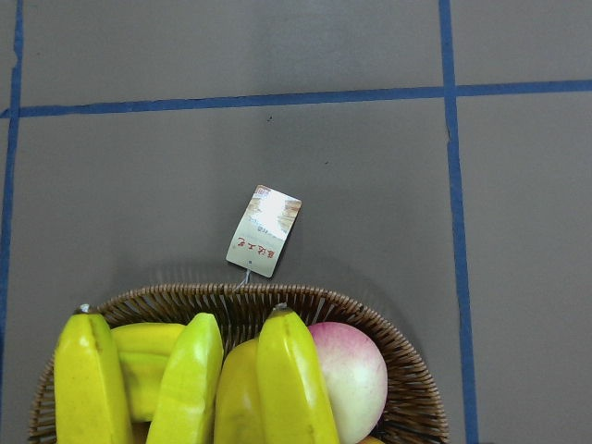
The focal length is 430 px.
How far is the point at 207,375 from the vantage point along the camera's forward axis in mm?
273

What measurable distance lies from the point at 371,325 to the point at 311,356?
78 mm

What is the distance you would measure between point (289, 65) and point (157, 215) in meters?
0.181

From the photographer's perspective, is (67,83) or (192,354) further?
(67,83)

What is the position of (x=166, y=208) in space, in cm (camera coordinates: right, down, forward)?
(-11.7, -1.1, 38.2)

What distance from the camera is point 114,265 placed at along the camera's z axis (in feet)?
1.246

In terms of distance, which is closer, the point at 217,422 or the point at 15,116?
the point at 217,422

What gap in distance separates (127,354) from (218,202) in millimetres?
145

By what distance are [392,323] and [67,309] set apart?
284 mm

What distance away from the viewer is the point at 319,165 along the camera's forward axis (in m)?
0.377

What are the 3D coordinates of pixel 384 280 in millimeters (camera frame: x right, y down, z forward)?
(74, 51, 362)

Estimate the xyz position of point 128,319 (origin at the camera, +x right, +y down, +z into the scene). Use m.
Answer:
(-0.136, 0.080, 0.345)

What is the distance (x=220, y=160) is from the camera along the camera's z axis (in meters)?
0.384

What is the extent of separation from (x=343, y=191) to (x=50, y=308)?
280mm

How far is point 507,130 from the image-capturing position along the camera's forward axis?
1.213ft

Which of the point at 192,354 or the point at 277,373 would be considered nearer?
the point at 277,373

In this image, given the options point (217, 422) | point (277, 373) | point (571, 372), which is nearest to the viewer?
point (277, 373)

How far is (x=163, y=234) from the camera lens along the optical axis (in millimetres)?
380

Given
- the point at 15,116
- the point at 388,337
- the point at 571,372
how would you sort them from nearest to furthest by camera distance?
the point at 388,337
the point at 571,372
the point at 15,116

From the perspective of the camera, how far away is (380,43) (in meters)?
0.386

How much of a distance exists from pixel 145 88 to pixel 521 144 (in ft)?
1.113

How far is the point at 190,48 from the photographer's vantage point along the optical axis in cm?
39.8

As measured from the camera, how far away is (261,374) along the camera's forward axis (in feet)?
0.840
